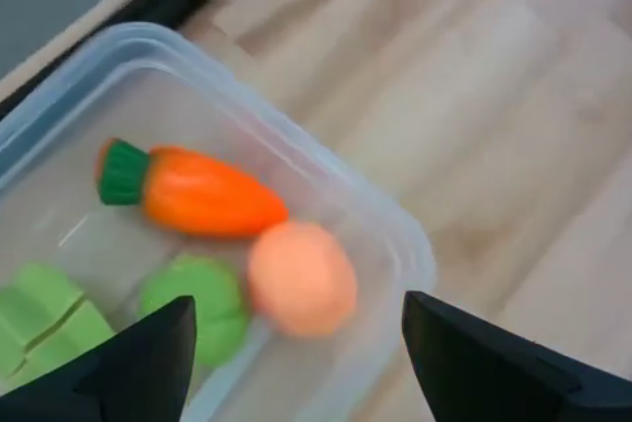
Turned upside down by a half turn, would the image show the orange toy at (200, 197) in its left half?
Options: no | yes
no
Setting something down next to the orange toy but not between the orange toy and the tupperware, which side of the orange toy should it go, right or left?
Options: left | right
right
